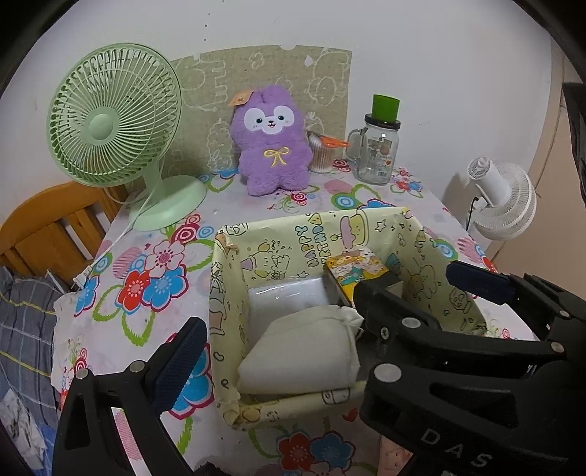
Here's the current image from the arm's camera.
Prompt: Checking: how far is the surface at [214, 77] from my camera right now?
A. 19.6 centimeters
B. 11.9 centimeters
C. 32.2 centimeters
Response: C

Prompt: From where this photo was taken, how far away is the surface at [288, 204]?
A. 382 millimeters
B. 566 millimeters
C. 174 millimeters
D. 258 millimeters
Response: A

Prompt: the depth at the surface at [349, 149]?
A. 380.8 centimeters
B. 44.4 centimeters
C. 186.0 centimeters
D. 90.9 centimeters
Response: B

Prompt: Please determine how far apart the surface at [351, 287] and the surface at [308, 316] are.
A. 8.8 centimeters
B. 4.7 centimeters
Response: B

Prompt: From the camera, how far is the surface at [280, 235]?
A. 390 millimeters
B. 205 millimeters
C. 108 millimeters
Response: B

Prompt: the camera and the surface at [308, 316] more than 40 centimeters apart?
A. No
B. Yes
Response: A

